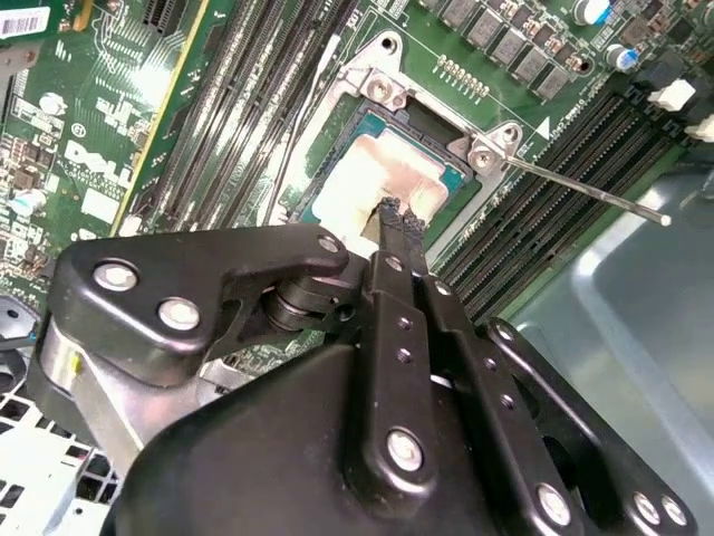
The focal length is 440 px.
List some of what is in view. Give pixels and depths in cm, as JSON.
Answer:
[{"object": "cpu", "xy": [374, 172], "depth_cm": 16.7}]

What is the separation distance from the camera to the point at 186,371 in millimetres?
69

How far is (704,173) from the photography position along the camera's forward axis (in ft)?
0.533

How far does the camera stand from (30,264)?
0.655 feet

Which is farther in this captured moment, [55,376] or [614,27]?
[614,27]

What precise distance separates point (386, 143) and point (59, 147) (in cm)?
12.7

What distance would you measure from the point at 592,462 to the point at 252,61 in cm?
15.2

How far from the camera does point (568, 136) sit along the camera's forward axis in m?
0.166

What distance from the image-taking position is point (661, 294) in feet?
0.518

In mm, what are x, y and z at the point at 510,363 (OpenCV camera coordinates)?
(38, 24, 109)

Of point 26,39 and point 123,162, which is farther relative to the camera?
point 123,162

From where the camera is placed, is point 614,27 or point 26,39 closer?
point 26,39

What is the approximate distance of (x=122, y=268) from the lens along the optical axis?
71mm

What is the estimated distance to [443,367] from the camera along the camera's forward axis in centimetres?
10.1

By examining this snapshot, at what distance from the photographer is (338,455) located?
6.4cm

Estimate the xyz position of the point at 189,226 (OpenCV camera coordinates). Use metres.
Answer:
(-0.069, -0.016, 0.183)

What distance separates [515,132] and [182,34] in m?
0.123

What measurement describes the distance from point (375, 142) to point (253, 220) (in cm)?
6.1
